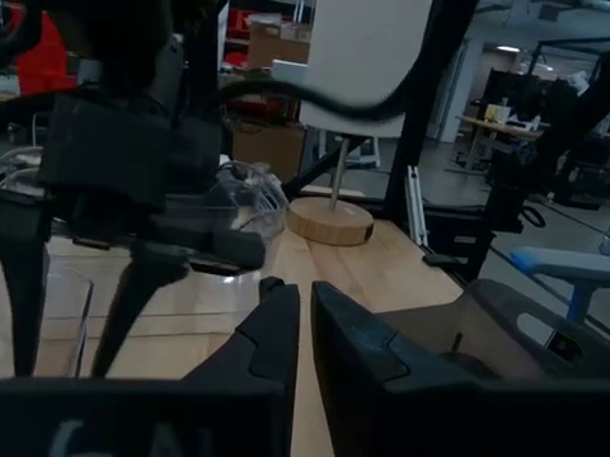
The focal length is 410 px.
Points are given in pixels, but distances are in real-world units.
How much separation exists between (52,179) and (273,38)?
2.564 m

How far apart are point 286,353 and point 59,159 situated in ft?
0.512

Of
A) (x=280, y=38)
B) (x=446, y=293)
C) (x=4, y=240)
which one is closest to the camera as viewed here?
(x=4, y=240)

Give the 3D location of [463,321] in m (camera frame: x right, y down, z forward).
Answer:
(0.159, 0.094, 0.426)

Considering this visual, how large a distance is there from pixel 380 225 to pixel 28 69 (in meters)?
2.129

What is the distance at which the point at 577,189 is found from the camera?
390.4cm

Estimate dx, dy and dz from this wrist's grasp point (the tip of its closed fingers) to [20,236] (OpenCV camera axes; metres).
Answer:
(-0.127, -0.017, 0.062)

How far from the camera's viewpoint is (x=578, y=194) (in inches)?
154.64

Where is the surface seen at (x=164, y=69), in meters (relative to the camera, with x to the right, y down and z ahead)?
(-0.076, -0.086, 0.218)

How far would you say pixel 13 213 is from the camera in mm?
173

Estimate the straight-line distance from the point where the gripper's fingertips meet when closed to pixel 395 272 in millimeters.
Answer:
501

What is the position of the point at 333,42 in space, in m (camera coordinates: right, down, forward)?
(0.038, -0.258, 0.575)

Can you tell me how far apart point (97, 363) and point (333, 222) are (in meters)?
0.486

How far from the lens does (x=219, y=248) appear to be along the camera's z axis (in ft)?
0.709

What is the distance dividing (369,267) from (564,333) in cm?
26.7

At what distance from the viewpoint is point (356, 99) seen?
0.591 m

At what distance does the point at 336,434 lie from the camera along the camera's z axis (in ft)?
0.274

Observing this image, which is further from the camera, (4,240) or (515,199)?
(515,199)

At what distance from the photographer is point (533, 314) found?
0.383 m

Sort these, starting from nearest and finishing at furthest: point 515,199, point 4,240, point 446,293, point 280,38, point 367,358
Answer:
1. point 367,358
2. point 4,240
3. point 446,293
4. point 515,199
5. point 280,38

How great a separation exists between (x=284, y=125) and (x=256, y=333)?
269.7cm

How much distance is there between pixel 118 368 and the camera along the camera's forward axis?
318 mm

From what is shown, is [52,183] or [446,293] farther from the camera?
[446,293]

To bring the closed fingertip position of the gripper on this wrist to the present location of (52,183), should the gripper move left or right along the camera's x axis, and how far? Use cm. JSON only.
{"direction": "left", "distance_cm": 11.4}

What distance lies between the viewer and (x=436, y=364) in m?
0.066

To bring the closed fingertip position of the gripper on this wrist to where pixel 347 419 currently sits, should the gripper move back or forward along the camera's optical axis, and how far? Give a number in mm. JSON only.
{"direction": "back", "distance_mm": 33}
